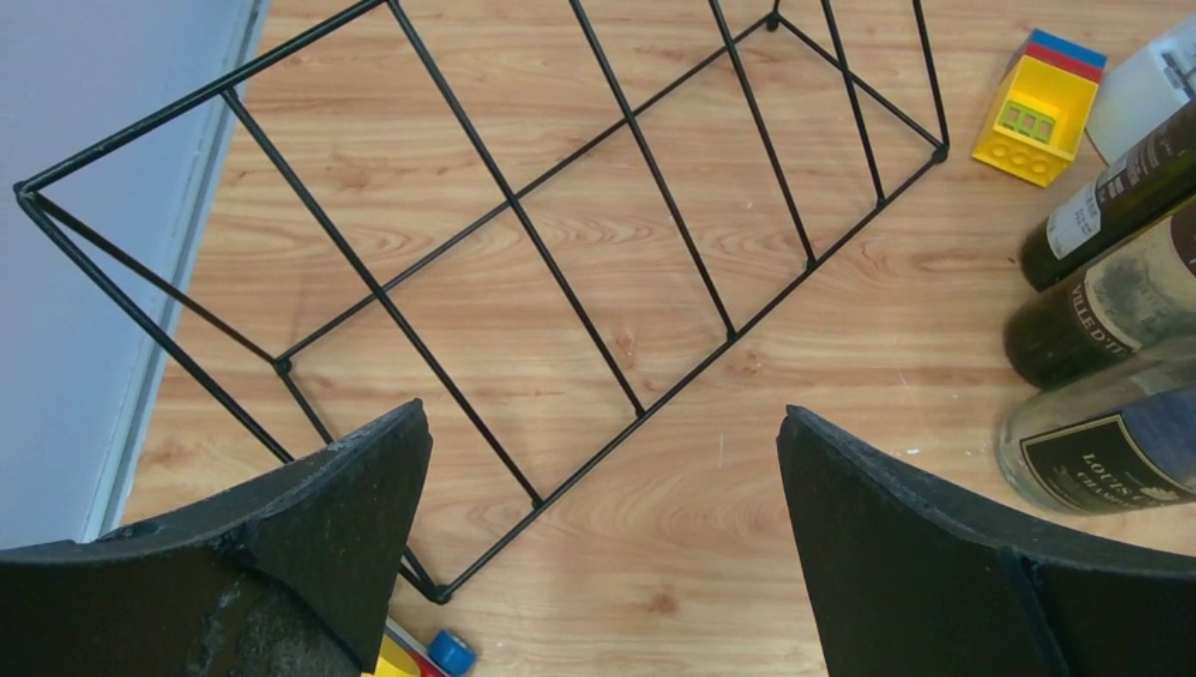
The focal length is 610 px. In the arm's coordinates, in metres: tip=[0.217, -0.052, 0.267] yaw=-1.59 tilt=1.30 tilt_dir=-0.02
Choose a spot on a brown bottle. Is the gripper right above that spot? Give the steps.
Brown bottle: at (1119, 306)
Going straight down, the gripper lands at: (599, 534)
Offset right in the image ≈ 0.290 m
Offset up in the image ≈ 0.114 m
Image right, in the arm's axes = (cos(yaw), sin(yaw)) = (cos(-1.59), sin(-1.59)) = (-0.019, -1.000)
Image up, in the arm's axes = (-sin(yaw), cos(yaw)) = (1.000, -0.019)
Move = offset right × image right + offset up × image up = 0.290 × (-0.019, -1.000) + 0.114 × (1.000, -0.019) = (0.108, -0.292) m
Goal = tip + move = (0.217, -0.052) + (0.108, -0.292) = (0.325, -0.344) m
Length of the move = √(0.108² + (-0.292)²) = 0.311 m
Lined up (within 0.02 m)? 0.311 ≥ 0.02, so no
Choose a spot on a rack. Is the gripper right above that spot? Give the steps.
Rack: at (72, 226)
Going straight down, the gripper lands at: (599, 534)
Offset right in the image ≈ -0.223 m
Offset up in the image ≈ 0.101 m
Image right, in the arm's axes = (cos(yaw), sin(yaw)) = (cos(-1.59), sin(-1.59)) = (-0.019, -1.000)
Image up, in the arm's axes = (-sin(yaw), cos(yaw)) = (1.000, -0.019)
Move = offset right × image right + offset up × image up = -0.223 × (-0.019, -1.000) + 0.101 × (1.000, -0.019) = (0.105, 0.221) m
Goal = tip + move = (0.217, -0.052) + (0.105, 0.221) = (0.322, 0.169) m
Length of the move = √(0.105² + 0.221²) = 0.245 m
Lined up (within 0.02 m)? 0.245 ≥ 0.02, so no
